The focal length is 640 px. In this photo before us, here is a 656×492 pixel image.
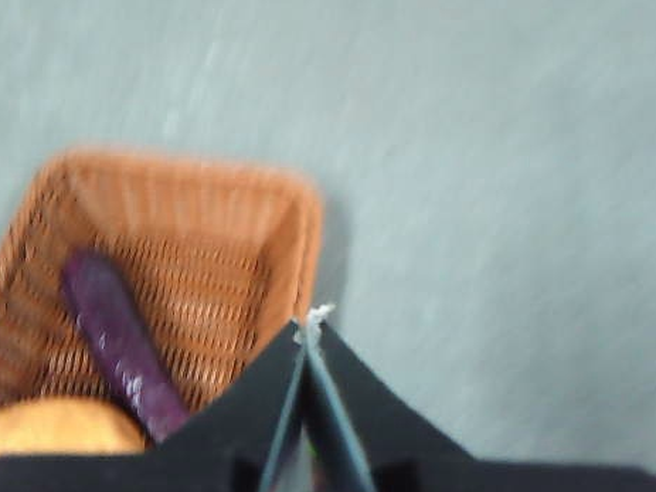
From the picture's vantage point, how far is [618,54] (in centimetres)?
60.7

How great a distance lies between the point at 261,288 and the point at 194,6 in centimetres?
31.8

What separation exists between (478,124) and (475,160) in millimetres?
41

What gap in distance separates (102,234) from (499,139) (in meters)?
0.331

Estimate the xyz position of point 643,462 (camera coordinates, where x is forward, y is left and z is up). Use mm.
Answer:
(415, -198, -135)

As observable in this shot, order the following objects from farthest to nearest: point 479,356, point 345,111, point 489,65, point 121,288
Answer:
point 489,65 > point 345,111 > point 479,356 > point 121,288

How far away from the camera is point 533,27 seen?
2.032 feet

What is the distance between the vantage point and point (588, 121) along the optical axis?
560mm

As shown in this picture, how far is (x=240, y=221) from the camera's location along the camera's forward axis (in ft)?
1.493

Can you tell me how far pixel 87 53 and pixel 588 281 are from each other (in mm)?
467

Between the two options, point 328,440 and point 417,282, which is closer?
point 328,440

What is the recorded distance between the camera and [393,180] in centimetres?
51.7

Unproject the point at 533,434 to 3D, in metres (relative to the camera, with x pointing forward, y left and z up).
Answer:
(0.422, -0.132, -0.121)

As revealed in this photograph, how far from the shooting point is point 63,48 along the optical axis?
570mm

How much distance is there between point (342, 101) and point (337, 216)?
0.122 metres

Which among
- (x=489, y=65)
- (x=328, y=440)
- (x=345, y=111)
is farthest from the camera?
(x=489, y=65)

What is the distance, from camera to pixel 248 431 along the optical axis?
86mm

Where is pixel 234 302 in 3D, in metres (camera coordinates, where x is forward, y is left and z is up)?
(0.449, 0.066, -0.040)

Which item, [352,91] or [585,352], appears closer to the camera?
[585,352]

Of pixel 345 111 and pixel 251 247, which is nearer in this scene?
pixel 251 247

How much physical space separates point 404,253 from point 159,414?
21.1 centimetres

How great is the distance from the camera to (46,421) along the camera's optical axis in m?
0.338

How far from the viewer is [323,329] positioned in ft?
0.425
